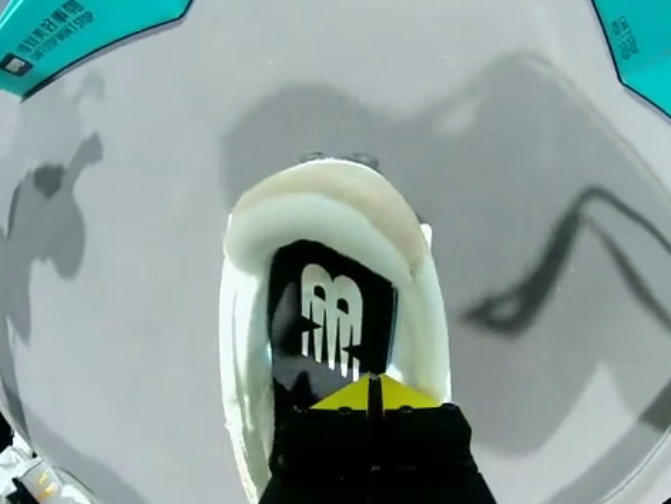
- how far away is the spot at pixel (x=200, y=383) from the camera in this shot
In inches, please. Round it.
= 7
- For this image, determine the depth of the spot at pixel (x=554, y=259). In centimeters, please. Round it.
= 16
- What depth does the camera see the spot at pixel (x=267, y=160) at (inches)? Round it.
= 7
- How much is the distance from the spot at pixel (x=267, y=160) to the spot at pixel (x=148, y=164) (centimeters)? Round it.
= 10
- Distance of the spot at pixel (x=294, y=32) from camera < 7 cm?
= No.
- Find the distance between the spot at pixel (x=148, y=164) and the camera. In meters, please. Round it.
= 0.19
